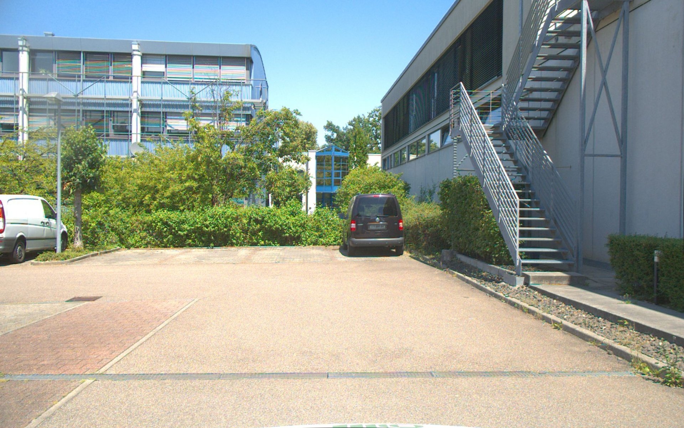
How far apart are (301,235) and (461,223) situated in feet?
28.6

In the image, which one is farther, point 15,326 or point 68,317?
point 68,317

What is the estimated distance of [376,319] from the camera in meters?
8.19

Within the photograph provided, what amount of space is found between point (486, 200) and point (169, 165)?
14.2 m

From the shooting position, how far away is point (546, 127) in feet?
48.0

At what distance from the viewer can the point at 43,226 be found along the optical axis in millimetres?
17852

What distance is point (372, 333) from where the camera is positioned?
7.18 meters

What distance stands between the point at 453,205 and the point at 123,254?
11277 millimetres

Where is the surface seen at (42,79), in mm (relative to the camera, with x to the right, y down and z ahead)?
(-16938, -6900, 31887)

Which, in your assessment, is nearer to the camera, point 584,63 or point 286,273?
point 584,63

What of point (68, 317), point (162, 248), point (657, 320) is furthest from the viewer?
point (162, 248)

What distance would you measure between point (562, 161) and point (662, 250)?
20.5 feet

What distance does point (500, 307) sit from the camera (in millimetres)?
8984

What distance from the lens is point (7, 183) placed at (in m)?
23.8

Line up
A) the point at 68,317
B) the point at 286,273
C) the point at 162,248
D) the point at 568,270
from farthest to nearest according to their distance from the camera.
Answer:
the point at 162,248
the point at 286,273
the point at 568,270
the point at 68,317

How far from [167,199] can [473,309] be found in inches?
612

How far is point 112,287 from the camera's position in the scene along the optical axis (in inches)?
470

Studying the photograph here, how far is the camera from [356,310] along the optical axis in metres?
8.92

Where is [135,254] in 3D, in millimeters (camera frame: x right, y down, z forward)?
(-7130, 1396, 19365)

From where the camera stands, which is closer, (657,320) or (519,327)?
(657,320)

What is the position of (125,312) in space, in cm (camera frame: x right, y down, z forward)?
(-351, 154, 910)

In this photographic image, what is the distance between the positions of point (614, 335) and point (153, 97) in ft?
99.2

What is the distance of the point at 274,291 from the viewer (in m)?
11.0
